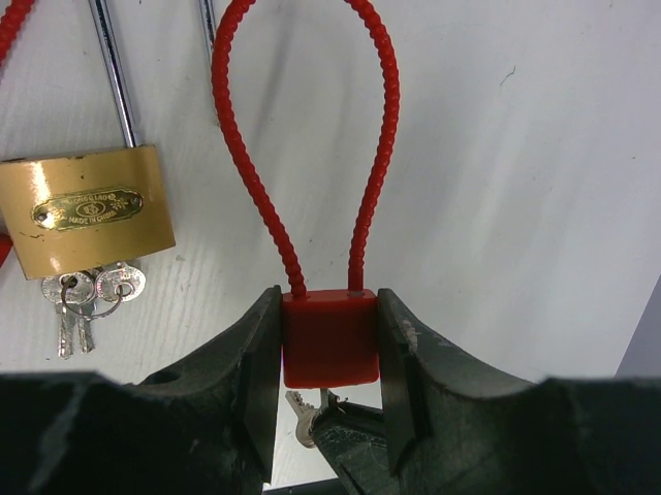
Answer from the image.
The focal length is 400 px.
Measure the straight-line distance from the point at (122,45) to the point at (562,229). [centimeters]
Around 34.4 centimeters.

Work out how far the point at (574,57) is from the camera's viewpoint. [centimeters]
About 29.0 centimeters from the camera.

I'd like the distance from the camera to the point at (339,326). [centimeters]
I'd estimate 13.5 centimeters.

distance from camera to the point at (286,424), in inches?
The camera is 10.2 inches from the point at (286,424).

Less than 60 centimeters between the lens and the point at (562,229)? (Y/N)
Y

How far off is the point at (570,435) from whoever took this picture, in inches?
Roughly 1.3 inches from the viewpoint.

